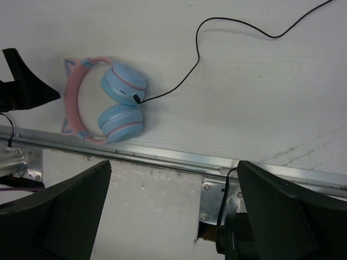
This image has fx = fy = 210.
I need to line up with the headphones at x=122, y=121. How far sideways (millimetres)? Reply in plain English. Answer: Should be 93 millimetres to the left.
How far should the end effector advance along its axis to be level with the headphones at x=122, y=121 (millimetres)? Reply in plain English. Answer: The headphones at x=122, y=121 is 186 millimetres ahead.
